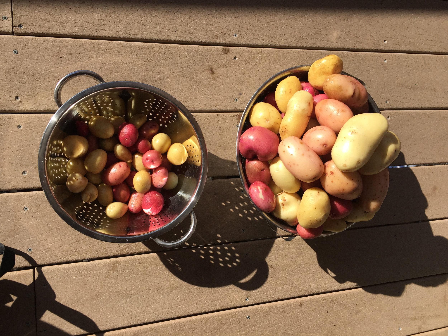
Estimate the camera's range to the yellow potato located at x=358, y=140. Use cm. Answer in JSON.
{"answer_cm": 53.1}

Give me the width of the pile of potato located at x=318, y=151, please. Use cm. Answer in JSON.
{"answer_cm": 26.3}

How big is the yellow potato located at x=358, y=140 along its longest side? Use cm. Answer in JSON.
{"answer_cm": 10.4}

How much is the distance from the red potato located at x=259, y=143 to the yellow potato located at x=358, y=140? Use cm. Answer in JSON.
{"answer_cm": 15.2}

Please estimate the real-world length of the pink potato located at x=300, y=159, taking its longest visible dimension. Use cm. Answer in JSON.
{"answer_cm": 8.2}

The pile of potato located at x=318, y=151 is how far from the camera? Use cm. Answer in JSON.
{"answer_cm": 57.3}

